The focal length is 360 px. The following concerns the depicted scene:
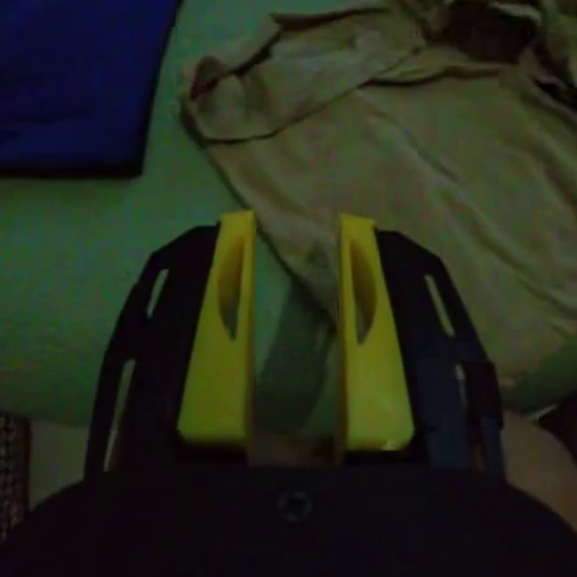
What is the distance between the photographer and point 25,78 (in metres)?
0.24

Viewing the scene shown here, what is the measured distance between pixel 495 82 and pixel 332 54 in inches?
7.78

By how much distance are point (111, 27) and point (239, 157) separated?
19.8 cm

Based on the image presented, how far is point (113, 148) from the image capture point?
24.6cm

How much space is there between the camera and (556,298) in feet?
0.84

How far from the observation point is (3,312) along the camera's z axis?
235 mm

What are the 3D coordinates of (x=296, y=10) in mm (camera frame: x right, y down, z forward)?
(6, -298, 310)

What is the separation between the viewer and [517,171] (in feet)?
0.93

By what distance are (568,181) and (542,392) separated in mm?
217

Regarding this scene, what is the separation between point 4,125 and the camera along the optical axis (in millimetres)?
232

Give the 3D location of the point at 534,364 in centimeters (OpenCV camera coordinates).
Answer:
(20.2, 6.9, 25.1)

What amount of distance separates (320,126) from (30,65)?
28.2cm

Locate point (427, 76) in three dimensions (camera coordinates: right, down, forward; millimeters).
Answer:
(136, -204, 290)

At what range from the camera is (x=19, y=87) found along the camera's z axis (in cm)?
23.6

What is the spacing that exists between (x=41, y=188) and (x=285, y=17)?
273 millimetres

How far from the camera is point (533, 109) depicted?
30.9 cm

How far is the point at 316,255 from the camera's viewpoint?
0.808ft

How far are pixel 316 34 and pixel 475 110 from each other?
17.6 cm
